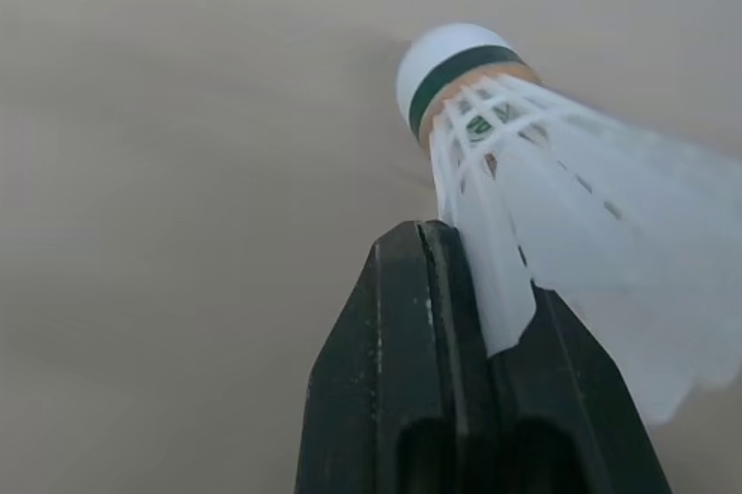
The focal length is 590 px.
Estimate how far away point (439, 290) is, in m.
0.069
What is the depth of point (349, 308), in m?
0.070
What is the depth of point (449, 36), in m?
0.123
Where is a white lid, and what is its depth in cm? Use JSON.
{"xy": [442, 42], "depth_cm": 12.2}
